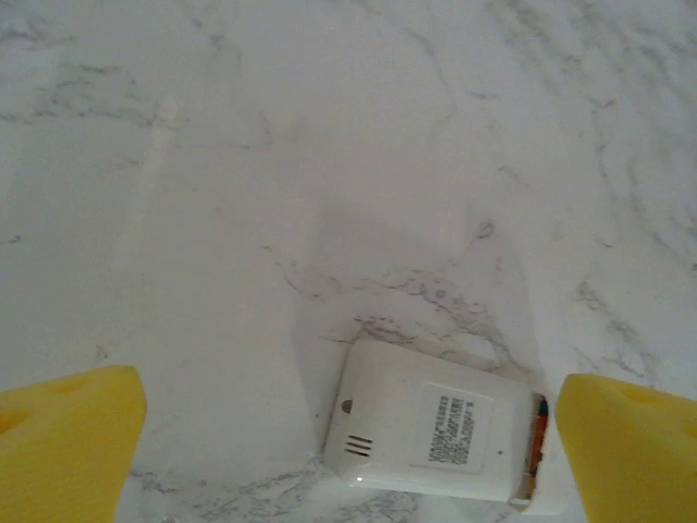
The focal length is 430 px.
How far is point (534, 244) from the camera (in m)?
0.233
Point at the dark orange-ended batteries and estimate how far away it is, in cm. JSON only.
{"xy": [537, 436], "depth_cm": 19.8}
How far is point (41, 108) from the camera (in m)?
0.128
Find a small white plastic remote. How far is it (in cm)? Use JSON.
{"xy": [425, 430], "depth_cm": 16.5}
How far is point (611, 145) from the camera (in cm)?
28.0
